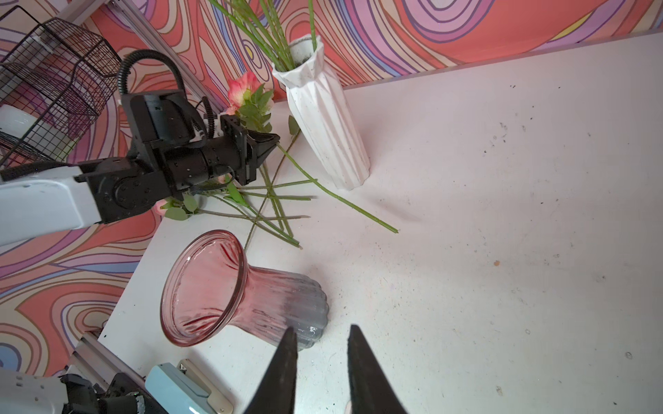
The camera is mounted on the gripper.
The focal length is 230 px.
Planning a pinch grasp on the white vase: how wide is it?
Options: 7.5 cm | 5.3 cm | 2.6 cm | 3.7 cm

7.5 cm

Please, the length of the white vase?
Options: 24.1 cm | 35.6 cm

24.1 cm

